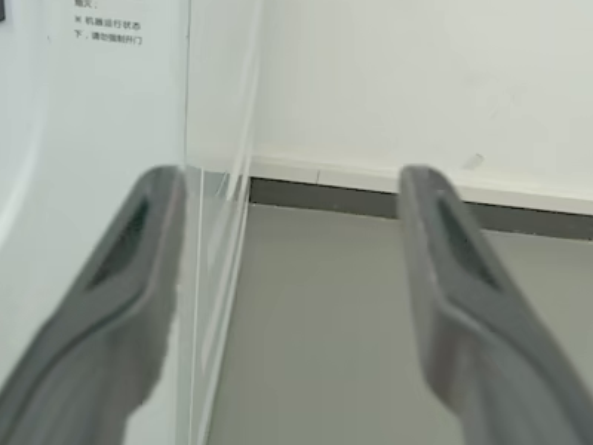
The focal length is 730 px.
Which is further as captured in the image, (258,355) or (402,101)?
(402,101)

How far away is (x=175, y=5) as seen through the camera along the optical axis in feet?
0.987

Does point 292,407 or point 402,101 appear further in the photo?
point 402,101

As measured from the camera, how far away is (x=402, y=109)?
3.235ft

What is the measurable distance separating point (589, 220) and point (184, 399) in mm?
759

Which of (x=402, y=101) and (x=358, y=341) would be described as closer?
(x=358, y=341)

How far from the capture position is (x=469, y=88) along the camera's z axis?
959 mm

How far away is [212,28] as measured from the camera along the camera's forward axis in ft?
1.224

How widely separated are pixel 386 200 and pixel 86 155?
76.0 centimetres

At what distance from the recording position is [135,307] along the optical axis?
9.3cm

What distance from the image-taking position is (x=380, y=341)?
0.868 m

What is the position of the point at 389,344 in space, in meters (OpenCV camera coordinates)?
(0.107, 0.139, 0.865)

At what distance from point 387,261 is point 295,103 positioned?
0.250 meters

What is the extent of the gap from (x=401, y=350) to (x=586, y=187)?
380 millimetres

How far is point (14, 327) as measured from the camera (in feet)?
1.335

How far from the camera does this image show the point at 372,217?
42.69 inches

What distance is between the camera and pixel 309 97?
3.260 ft

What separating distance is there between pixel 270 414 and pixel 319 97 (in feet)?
1.420

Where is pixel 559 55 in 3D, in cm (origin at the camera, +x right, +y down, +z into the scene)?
(33.6, -21.4, 92.1)

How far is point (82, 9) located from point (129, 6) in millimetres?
21

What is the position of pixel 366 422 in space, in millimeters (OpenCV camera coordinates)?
(72, 202, 770)
